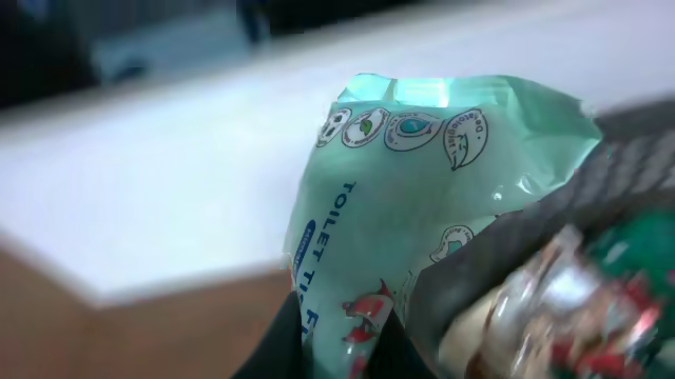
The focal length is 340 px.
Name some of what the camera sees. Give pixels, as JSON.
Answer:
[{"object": "mint-green toilet tissue pack", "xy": [422, 190]}]

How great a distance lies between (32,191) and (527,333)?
2.305 ft

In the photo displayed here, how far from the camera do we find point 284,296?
2.018 ft

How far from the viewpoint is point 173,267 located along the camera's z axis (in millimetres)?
666

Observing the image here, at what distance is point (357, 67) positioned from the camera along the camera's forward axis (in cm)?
41.6

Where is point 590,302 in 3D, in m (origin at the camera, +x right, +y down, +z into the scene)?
(0.264, 0.119, 0.359)

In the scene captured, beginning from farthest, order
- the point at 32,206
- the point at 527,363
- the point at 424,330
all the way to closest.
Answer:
the point at 32,206
the point at 424,330
the point at 527,363

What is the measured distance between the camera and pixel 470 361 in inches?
16.73

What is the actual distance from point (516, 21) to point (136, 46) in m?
0.462

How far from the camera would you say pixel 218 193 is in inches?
20.72

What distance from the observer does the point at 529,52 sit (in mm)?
411

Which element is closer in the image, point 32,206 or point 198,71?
point 198,71

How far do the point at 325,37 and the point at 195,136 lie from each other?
21.3 cm

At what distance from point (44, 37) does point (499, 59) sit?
56.4 centimetres

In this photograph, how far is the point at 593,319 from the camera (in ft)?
1.161

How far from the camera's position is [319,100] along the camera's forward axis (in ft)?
1.433

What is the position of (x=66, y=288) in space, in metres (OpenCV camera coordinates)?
(-0.516, 0.187, 0.638)

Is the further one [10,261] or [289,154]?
[10,261]
